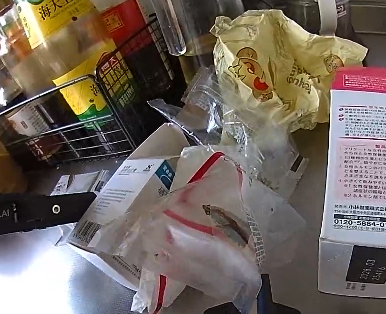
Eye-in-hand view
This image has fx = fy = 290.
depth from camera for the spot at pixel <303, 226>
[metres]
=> From the viewpoint of this photo, the spot at pixel <303, 226> is 0.166 metres away.
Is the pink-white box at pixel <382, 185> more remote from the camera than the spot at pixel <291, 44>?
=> No
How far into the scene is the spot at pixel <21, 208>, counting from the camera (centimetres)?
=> Measured from the camera, the spot at pixel <21, 208> is 12.6 centimetres away.
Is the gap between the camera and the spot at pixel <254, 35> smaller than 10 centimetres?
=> No
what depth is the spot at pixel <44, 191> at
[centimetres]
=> The spot at pixel <44, 191> is at a depth of 30.7 centimetres.
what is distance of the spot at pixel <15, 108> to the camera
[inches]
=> From the lens, the spot at pixel <15, 108> is about 10.8 inches away.
